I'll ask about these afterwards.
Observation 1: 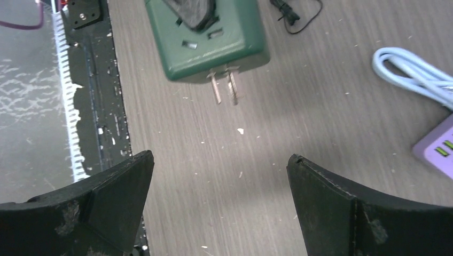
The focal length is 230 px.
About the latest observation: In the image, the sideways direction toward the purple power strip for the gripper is right.
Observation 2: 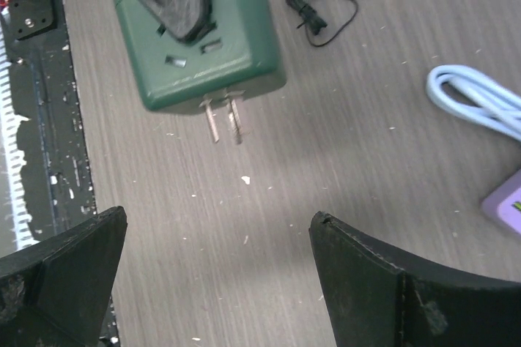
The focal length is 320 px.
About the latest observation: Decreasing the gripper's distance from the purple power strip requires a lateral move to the right.
